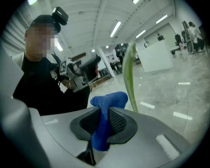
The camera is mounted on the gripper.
Estimate the distance between the camera and point (x=78, y=56). Give it in m. 3.21 metres
Can you tell how far point (x=108, y=67) is from the camera, in m? 3.42 metres
Looking at this photo, what's the depth of point (x=116, y=88), in m? 1.08 metres
Can you tell how far point (x=145, y=68) is from the camera, in m? 1.04 metres
Which object, point (x=106, y=37) or point (x=74, y=48), has more distance to the camera? point (x=106, y=37)
Where along the depth axis is point (x=104, y=63), counting from the camera, in m? 3.14 metres
